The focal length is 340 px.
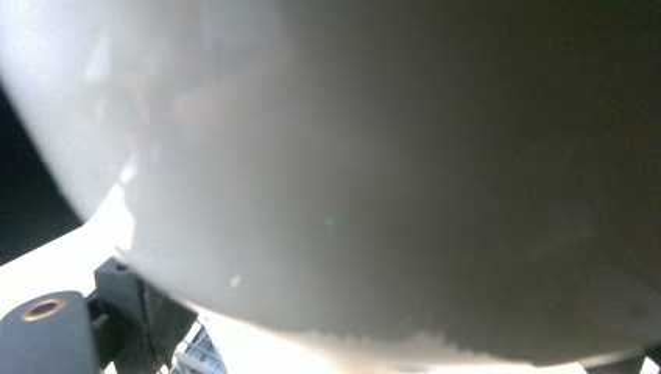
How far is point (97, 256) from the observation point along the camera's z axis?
450 millimetres

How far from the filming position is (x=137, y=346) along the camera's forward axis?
7.3 centimetres

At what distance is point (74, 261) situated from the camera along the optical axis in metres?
0.441
